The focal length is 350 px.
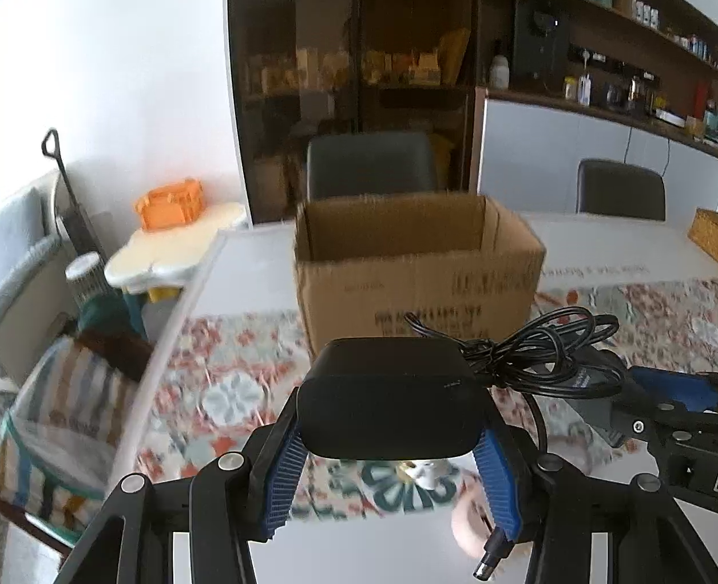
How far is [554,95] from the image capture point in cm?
120.3

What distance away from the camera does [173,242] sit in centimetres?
127.6

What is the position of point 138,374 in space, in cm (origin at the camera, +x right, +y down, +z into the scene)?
(-34.3, 12.2, 45.4)

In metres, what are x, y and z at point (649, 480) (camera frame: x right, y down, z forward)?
(0.067, 0.044, 0.052)

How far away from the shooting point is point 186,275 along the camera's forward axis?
3.708ft

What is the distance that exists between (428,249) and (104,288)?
1427 mm

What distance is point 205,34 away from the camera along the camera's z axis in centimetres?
111.7

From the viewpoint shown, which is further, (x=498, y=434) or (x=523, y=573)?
(x=523, y=573)

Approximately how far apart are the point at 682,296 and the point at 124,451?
898mm

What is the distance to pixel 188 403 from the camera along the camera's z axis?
14.11 inches

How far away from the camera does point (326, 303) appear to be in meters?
0.303

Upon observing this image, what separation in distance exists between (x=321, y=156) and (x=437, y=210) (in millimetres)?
627

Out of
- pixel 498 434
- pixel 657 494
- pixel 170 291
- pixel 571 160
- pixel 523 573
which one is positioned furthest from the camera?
pixel 170 291

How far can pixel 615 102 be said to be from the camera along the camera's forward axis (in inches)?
42.64

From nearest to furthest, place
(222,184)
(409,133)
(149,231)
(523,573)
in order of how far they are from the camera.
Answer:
(523,573)
(409,133)
(149,231)
(222,184)

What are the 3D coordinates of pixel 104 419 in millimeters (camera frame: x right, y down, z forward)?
(-362, 172, 375)

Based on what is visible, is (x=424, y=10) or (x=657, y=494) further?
(x=424, y=10)

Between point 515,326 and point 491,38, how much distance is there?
1.439m

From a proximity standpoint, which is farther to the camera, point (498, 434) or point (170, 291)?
point (170, 291)

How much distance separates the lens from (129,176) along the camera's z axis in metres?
1.444

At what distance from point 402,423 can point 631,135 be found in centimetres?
152.9

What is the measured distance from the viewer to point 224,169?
1.492 m

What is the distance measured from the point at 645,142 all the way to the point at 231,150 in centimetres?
179.7
